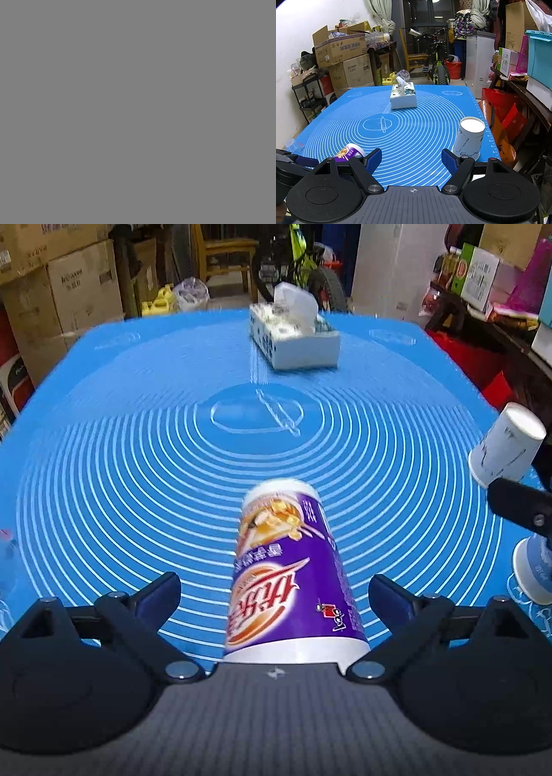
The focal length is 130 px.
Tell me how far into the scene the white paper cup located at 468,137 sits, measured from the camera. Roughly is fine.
~22 centimetres
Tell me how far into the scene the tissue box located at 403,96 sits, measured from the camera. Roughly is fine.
~42 centimetres
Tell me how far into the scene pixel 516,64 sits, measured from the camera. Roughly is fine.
~57 centimetres
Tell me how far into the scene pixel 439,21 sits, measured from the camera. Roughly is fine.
~229 centimetres
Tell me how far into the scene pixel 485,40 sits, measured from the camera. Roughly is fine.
~99 centimetres
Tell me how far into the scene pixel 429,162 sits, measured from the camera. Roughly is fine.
~26 centimetres
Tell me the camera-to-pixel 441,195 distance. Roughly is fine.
~5 centimetres
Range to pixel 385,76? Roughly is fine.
~168 centimetres
